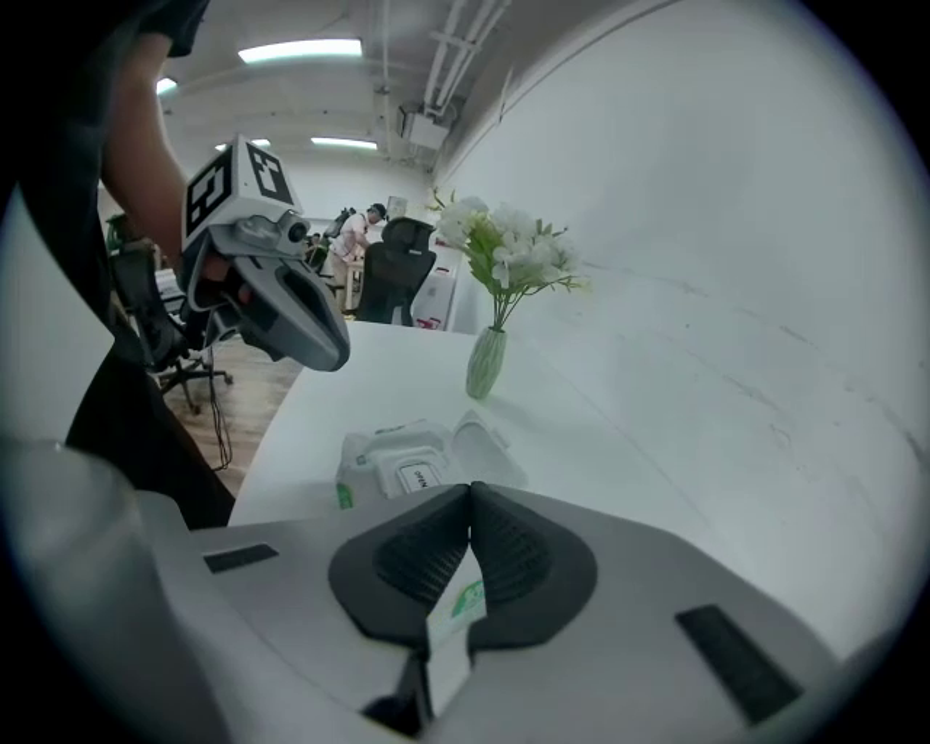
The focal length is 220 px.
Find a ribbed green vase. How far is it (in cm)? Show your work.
Location: (486, 361)
Edge pixels: (474, 396), (496, 330)
Size in pixels = √((496 − 474)² + (396 − 330)²) = 70 px
True size ≈ 12.7 cm
Depth = focal length × true size / size in pixels = 220 × 12.7 / 70 = 39.9 cm
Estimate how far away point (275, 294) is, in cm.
11.8
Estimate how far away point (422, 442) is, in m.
0.222
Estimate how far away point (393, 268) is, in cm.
122.7
